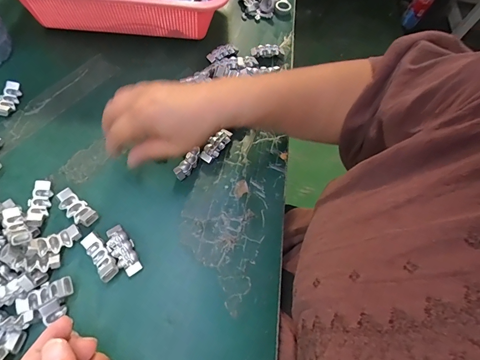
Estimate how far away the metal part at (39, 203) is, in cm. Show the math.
Edge pixels: (43, 180), (36, 221)
Actual size ≈ 4.3 cm
Size in the image = √((43 − 36)² + (221 − 180)²) = 42 px
Focal length ≈ 310 px
Distance from the camera = focal length × actual size ÷ size in the image = 310 × 4.3 ÷ 42 = 31.7 cm
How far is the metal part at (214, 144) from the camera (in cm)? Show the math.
Edge pixels: (227, 130), (203, 161)
Actual size ≈ 4.6 cm
Size in the image = √((227 − 203)² + (161 − 130)²) = 39 px
Distance from the camera = focal length × actual size ÷ size in the image = 310 × 4.6 ÷ 39 = 36.6 cm
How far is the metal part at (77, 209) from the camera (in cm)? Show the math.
Edge pixels: (59, 192), (92, 224)
Actual size ≈ 4.6 cm
Size in the image = √((92 − 59)² + (224 − 192)²) = 46 px
Distance from the camera = focal length × actual size ÷ size in the image = 310 × 4.6 ÷ 46 = 31.0 cm
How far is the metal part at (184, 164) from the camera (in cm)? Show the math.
Edge pixels: (200, 149), (176, 177)
Actual size ≈ 4.1 cm
Size in the image = √((200 − 176)² + (177 − 149)²) = 37 px
Distance from the camera = focal length × actual size ÷ size in the image = 310 × 4.1 ÷ 37 = 34.4 cm
